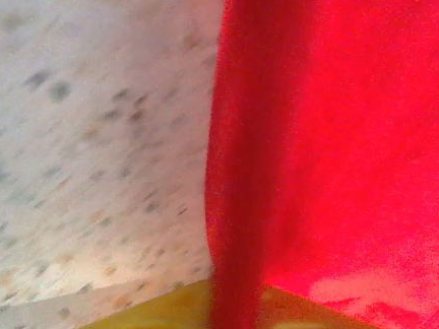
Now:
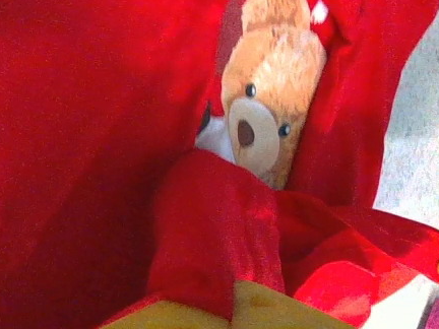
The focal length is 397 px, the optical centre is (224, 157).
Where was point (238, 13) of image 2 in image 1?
out of view
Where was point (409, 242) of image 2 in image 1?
moved
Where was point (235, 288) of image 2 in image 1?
on the gripper
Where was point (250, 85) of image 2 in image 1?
out of view
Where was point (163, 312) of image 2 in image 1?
on the gripper
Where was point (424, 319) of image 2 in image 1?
out of view
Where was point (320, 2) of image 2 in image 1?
out of view
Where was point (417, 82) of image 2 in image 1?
out of view
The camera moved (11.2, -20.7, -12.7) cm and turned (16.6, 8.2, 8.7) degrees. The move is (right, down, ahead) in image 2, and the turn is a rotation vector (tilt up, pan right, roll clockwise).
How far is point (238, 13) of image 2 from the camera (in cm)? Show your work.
Same point in image 1: out of view, so can't triangulate
Estimated depth ≈ 20.1 cm
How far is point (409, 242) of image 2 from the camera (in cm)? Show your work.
Same point in image 1: it moved, so can't triangulate
Estimated depth ≈ 21.0 cm
